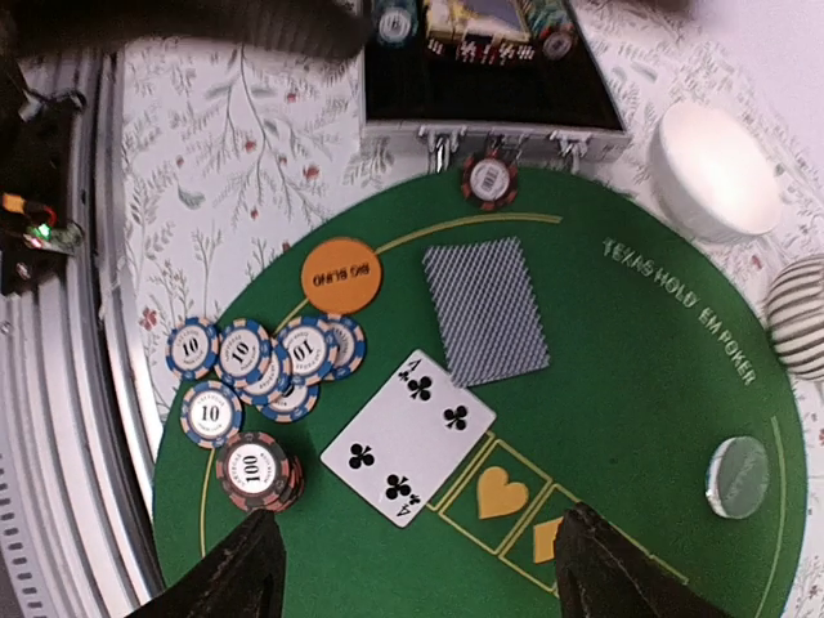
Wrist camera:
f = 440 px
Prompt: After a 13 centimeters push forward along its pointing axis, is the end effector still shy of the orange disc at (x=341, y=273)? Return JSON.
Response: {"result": true}

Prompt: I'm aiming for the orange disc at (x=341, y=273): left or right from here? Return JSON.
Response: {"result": "left"}

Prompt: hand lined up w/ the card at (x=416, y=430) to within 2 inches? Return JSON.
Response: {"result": false}

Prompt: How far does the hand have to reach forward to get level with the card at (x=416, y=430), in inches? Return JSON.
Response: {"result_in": 4.9}

